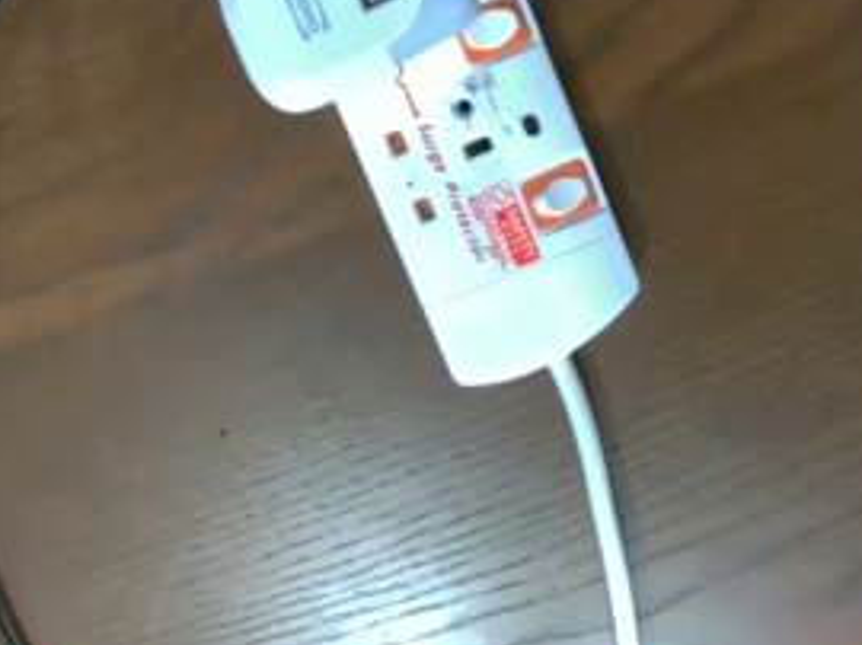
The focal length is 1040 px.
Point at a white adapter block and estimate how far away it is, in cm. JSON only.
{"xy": [400, 43], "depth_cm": 28.2}
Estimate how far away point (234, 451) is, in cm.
37.5
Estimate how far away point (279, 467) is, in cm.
37.3
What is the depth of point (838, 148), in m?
0.320
